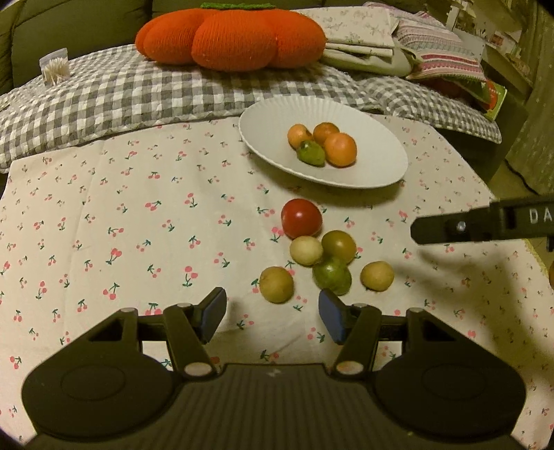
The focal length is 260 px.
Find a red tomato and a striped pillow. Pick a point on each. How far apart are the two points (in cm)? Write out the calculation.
Red tomato: pixel (301, 218), depth ≈ 22.1 cm
Striped pillow: pixel (440, 59), depth ≈ 46.2 cm
Offset across the image ≈ 61.8 cm
Depth offset = 46.2 − 22.1 = 24.1 cm
Straight-line distance = √(offset across the image² + depth offset²) = √(61.8² + 24.1²) = 66.3 cm
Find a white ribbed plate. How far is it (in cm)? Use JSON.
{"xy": [377, 135], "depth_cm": 32.8}
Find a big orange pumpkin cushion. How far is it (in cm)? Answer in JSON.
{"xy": [229, 35], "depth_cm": 28.3}
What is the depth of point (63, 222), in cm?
21.1
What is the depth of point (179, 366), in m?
0.06
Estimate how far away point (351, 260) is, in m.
0.23
